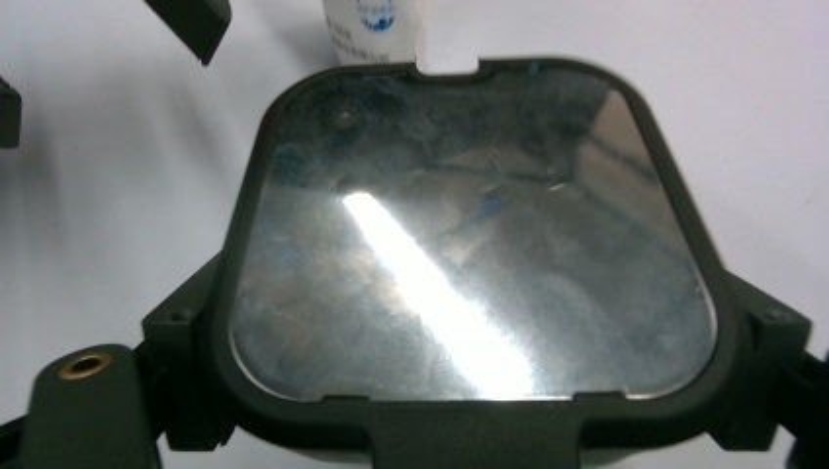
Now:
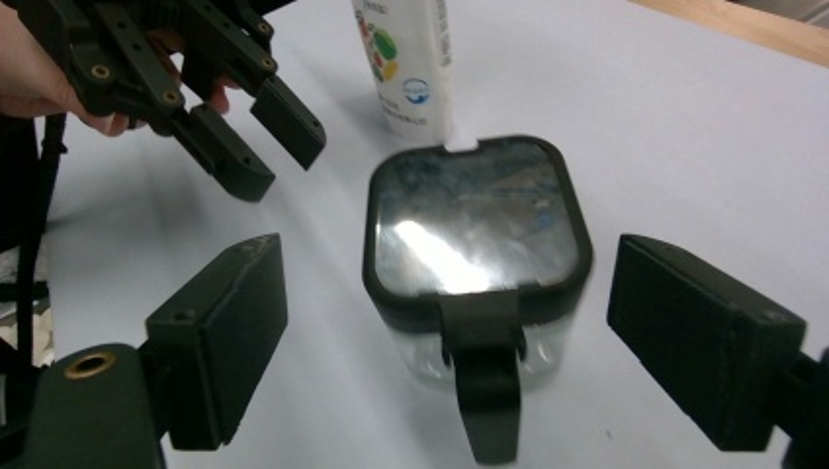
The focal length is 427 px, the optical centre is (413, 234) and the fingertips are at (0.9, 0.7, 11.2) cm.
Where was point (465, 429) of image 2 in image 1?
out of view
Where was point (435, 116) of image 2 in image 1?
[402, 52]
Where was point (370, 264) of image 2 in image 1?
[221, 306]
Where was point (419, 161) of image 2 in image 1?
[364, 87]
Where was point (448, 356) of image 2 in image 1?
out of view
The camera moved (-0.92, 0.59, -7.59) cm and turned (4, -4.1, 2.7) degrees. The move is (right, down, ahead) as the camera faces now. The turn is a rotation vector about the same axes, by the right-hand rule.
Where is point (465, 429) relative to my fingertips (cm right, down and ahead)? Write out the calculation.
Match in image 1: out of view, so can't triangulate
Depth by eye ≈ 13.0 cm
Right of the camera = (x - centre x) × depth / focal length = (465 - 413) × 13.0 / 427 = 1.6 cm
Down from the camera = (y - centre y) × depth / focal length = (429 - 234) × 13.0 / 427 = 5.9 cm
From the fingertips = (right, down, depth) - fingertips = (1.6, 5.9, 13.0) - (0.9, 0.7, 11.2) = (0.7, 5.2, 1.8) cm
Is that point where the fingertips would close? no
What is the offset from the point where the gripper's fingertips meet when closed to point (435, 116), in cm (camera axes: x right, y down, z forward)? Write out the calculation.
Match in image 1: (402, 52)
Lens distortion: small
With the camera's turn undone = (402, 52) rotated by (-4, 4.1, -2.7) degrees = (425, 86)
Disparity in y = 86 - 116 = -30 px
Pixels from centre = 86 - 234 = -148 px
Depth = (focal length × move down - pixels from centre × move ahead) / disparity = (427 × 0.59 - (-148) × (-7.59)) / (-30) = (251.93 - 1123.32) / (-30) = -871.39 / (-30) = 29.0 cm
Right of the camera = (x - centre x) × depth / focal length = (435 - 413) × 29.0 / 427 = 1.5 cm
Down from the camera = (y - centre y) × depth / focal length = (116 - 234) × 29.0 / 427 = -8.0 cm
From the fingertips = (right, down, depth) - fingertips = (1.5, -8.0, 29.0) - (0.9, 0.7, 11.2) = (0.6, -8.7, 17.8) cm
Is that point where the fingertips would close? no
